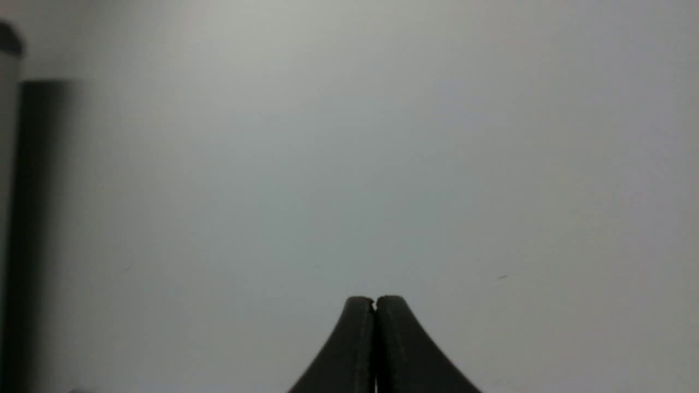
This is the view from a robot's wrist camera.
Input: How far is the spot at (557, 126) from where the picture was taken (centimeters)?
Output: roughly 28.8 centimetres
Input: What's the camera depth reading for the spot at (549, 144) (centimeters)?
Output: roughly 28.8 centimetres
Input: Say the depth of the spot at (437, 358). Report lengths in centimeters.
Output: roughly 8.6 centimetres
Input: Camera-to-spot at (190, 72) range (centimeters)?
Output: roughly 33.5 centimetres
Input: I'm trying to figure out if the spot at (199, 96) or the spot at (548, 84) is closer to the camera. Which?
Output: the spot at (548, 84)
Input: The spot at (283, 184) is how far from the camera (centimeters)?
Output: roughly 32.0 centimetres
